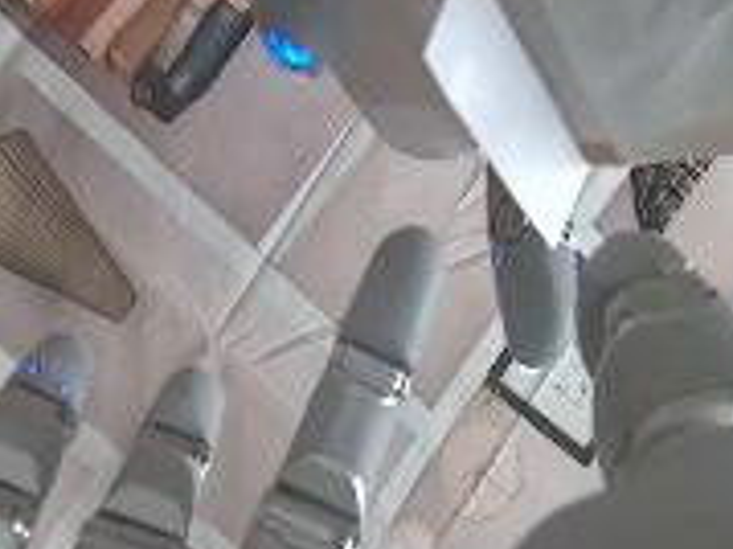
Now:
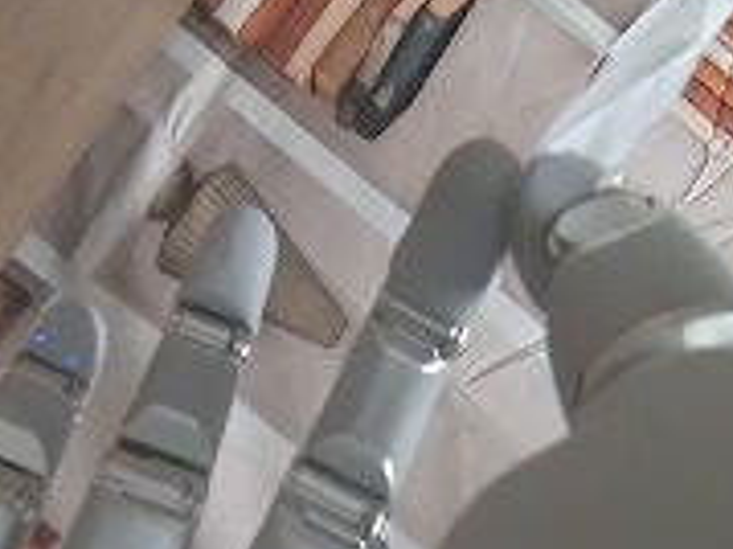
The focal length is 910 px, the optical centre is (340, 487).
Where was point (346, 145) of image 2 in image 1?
[141, 125]
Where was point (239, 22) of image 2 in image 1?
out of view
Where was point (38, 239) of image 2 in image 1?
out of view
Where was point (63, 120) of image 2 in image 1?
out of view
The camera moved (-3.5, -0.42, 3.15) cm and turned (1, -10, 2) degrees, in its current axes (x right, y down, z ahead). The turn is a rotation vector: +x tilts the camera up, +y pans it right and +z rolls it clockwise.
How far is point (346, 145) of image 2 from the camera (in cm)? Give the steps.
In image 1: (141, 125)
Lens distortion: small, but non-square pixels can throw off triangulation
Depth ≈ 56.4 cm
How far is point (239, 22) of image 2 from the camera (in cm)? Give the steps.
In image 1: out of view, so can't triangulate
Depth ≈ 56.1 cm
